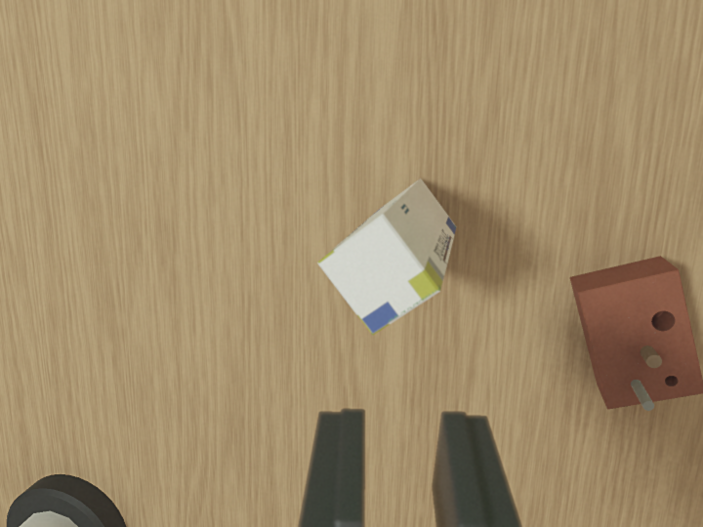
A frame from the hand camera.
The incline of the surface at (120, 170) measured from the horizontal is 0 degrees.
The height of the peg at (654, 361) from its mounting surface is 1cm.
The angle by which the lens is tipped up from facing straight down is 19 degrees.
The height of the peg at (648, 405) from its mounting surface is 2cm.
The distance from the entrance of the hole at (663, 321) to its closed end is 2cm.
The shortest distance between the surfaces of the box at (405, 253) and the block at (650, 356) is 7cm.
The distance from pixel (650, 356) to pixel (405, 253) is 15cm.
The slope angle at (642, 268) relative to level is 90 degrees.
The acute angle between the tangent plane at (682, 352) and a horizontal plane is 0 degrees.
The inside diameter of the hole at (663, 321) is 1cm.
